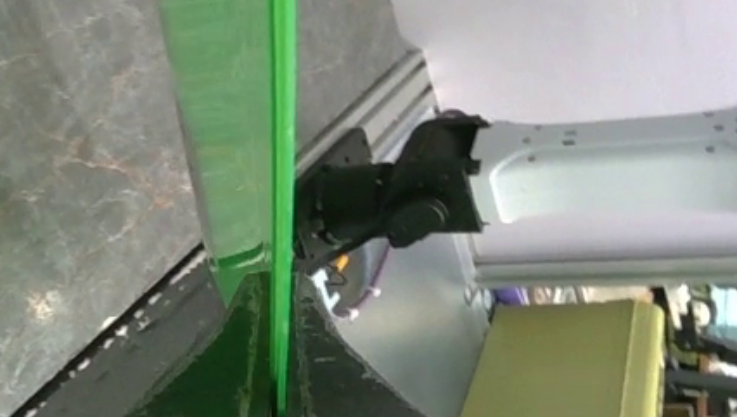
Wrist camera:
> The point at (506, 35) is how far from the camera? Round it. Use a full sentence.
In camera coordinates, the point at (506, 35) has a depth of 83 centimeters.
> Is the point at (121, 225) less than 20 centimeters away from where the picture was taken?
No.
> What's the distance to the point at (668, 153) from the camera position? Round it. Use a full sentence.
The distance from the camera to the point at (668, 153) is 49 centimeters.
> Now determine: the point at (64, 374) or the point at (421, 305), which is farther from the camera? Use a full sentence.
Of the point at (64, 374) and the point at (421, 305), the one sitting further away is the point at (421, 305).
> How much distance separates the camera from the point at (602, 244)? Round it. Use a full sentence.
Along the camera's viewing axis, the point at (602, 244) is 92 centimeters out.
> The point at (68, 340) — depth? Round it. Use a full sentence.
The estimated depth of the point at (68, 340) from the camera is 40 centimeters.
